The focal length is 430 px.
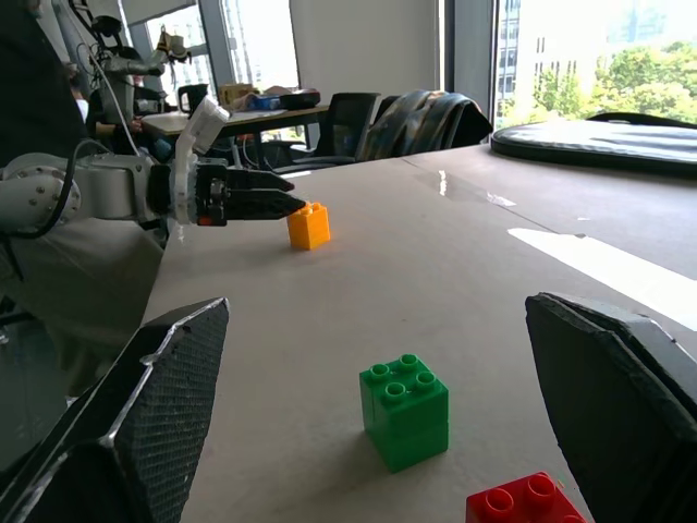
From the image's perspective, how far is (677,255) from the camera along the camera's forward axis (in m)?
0.349

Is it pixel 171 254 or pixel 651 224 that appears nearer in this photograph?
pixel 651 224

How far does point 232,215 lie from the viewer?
43.0 cm

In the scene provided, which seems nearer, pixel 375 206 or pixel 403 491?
pixel 403 491

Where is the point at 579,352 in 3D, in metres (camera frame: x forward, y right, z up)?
(0.077, 0.043, -0.016)

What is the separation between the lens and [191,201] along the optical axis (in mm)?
411

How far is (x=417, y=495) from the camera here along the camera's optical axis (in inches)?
7.33

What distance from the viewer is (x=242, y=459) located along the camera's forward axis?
213 millimetres

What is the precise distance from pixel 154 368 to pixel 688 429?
0.075m

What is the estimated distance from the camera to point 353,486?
7.63 inches

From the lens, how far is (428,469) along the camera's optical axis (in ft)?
0.647

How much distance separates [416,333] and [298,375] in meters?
0.084

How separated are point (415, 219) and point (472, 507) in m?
0.382

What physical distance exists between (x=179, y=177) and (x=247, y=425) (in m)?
0.257

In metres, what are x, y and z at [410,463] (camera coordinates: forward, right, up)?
(0.199, 0.032, -0.094)

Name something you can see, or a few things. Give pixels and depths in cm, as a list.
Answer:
- green cube (403, 411): 18.7 cm
- red cube (527, 503): 13.9 cm

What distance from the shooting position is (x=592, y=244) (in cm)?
38.7

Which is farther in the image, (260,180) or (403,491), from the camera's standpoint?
(260,180)
